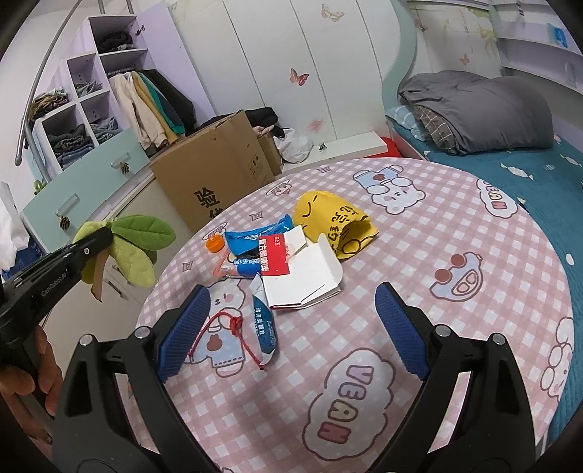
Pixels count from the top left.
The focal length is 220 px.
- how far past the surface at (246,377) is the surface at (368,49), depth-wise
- 860 mm
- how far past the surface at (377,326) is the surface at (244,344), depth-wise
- 28 mm
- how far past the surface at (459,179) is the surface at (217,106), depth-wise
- 1082 mm
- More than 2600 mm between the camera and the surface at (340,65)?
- no
